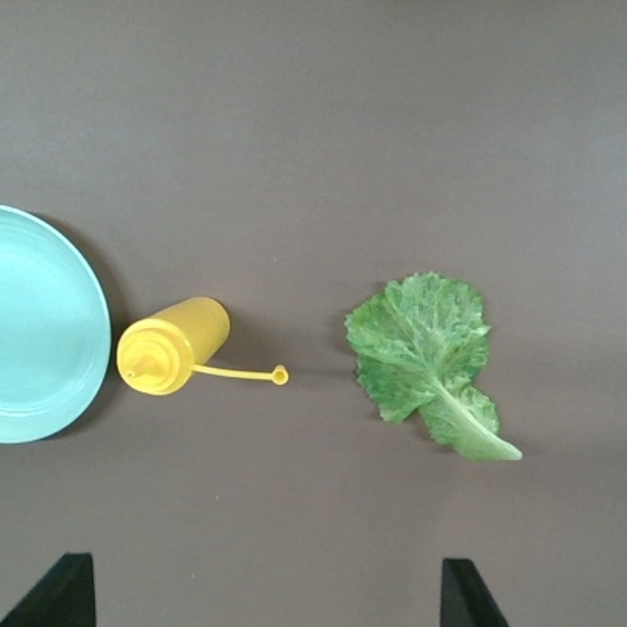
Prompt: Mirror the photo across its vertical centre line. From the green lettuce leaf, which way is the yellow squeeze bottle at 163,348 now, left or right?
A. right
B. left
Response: A. right

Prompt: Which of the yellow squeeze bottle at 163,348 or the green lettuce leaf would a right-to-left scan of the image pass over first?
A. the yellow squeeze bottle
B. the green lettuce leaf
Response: B. the green lettuce leaf

